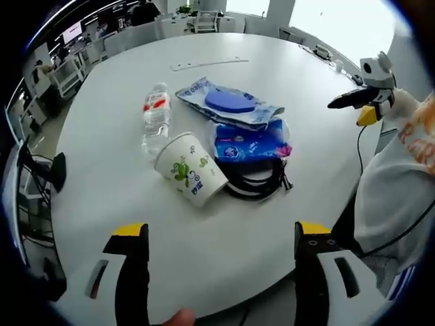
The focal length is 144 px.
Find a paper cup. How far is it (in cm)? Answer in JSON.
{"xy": [190, 170], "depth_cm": 16.3}
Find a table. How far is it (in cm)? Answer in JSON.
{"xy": [285, 95], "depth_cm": 35.7}
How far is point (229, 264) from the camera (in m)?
0.161
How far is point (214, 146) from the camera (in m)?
0.204
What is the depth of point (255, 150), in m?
0.212
